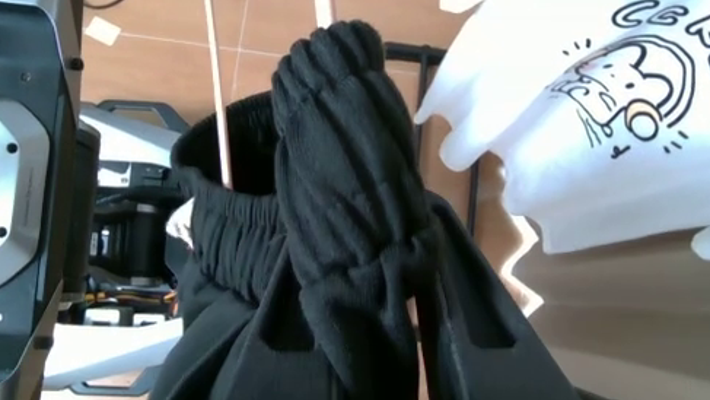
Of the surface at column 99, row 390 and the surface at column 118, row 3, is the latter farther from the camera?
yep
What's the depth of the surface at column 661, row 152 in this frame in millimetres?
It's 550 mm away.
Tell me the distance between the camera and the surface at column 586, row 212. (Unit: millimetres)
The camera is 773 mm from the surface at column 586, row 212.
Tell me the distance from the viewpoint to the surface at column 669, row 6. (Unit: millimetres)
Roughly 436 mm.
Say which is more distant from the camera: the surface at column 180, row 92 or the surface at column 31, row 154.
I think the surface at column 180, row 92.
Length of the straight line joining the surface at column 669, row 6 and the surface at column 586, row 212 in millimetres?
It's about 399 mm.
